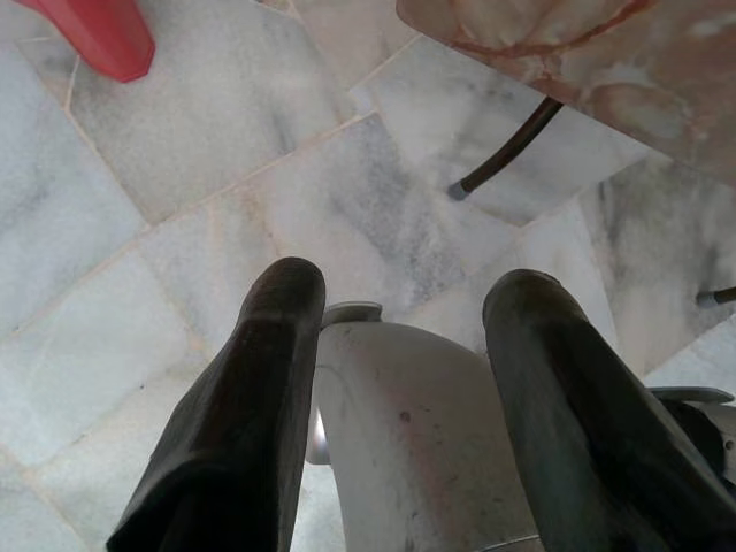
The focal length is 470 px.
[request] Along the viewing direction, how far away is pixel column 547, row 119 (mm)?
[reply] 531 mm
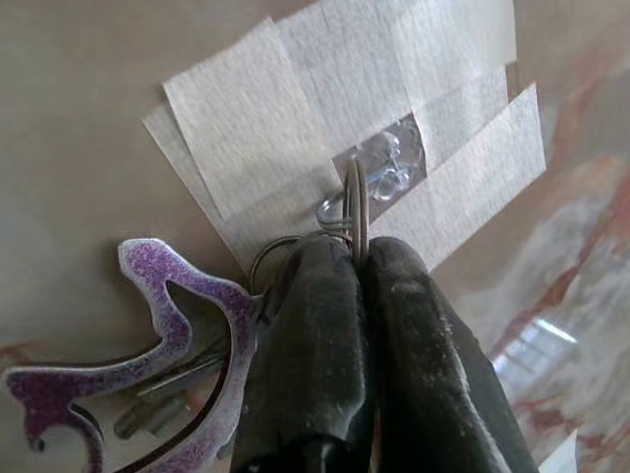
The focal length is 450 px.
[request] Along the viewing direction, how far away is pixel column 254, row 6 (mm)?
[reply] 86 mm
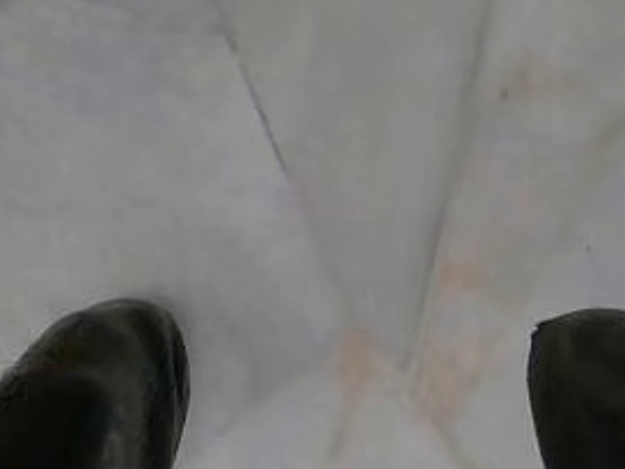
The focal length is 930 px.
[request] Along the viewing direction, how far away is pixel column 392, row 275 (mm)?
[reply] 651 mm
